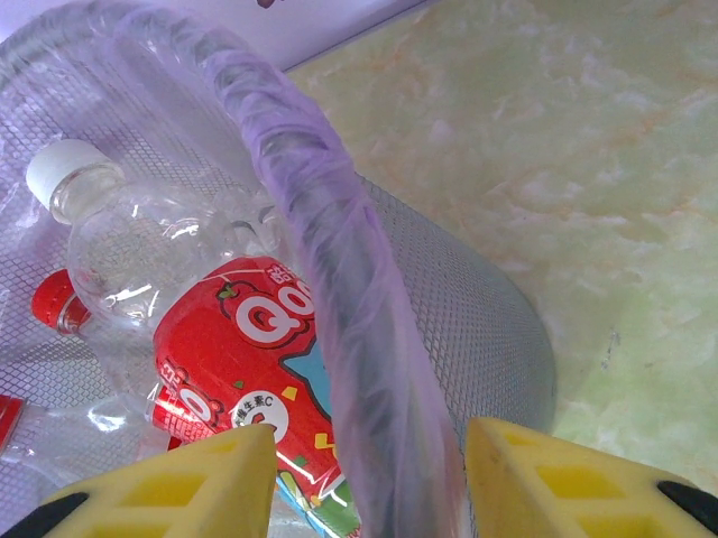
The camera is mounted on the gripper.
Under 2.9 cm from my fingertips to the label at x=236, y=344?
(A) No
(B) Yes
(A)
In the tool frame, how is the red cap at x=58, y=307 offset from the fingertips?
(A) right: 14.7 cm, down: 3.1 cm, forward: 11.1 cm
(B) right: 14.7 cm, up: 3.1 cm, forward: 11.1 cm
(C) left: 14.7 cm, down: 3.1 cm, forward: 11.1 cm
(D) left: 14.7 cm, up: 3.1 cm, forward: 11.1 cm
(C)
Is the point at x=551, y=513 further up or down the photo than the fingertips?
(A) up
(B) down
(B)
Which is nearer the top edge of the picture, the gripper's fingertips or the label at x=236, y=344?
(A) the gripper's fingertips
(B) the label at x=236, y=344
(B)
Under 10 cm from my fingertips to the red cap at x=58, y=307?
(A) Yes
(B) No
(B)
